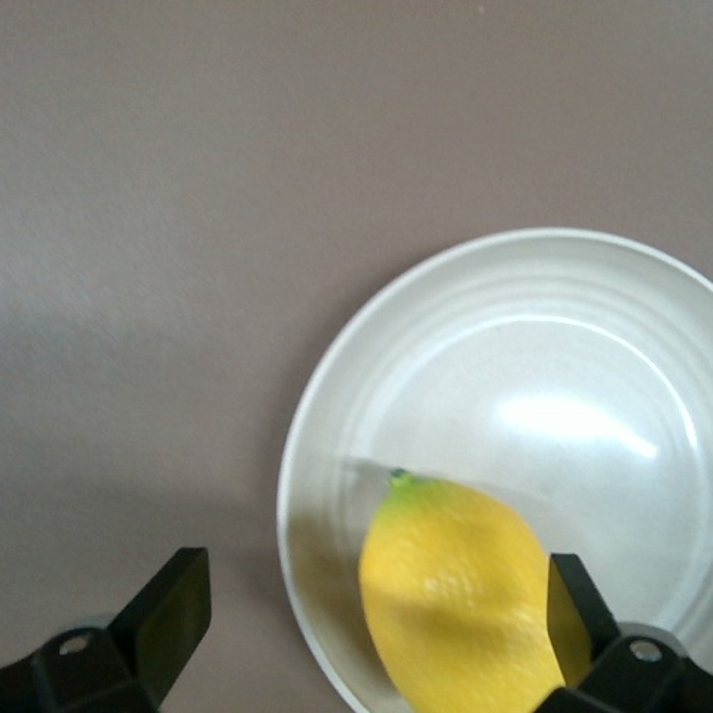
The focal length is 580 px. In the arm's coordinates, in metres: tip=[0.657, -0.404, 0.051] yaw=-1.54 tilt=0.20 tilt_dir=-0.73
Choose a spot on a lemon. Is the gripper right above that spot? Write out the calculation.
Lemon: at (456, 602)
Where the gripper would land: (378, 573)
Error right in the image ≈ 0.021 m
Error up in the image ≈ -0.005 m
Image right, in the arm's axes = (cos(yaw), sin(yaw)) = (cos(-1.54), sin(-1.54)) = (0.031, -1.000)
Image up, in the arm's axes = (-sin(yaw), cos(yaw)) = (1.000, 0.031)
Move = error right × image right + error up × image up = 0.021 × (0.031, -1.000) + (-0.005) × (1.000, 0.031) = (-0.004, -0.021) m
Goal = tip + move = (0.657, -0.404) + (-0.004, -0.021) = (0.653, -0.425) m
Distance to move = √((-0.004)² + (-0.021)²) = 0.021 m
Lined up (within 0.02 m)? 0.021 ≥ 0.02, so no
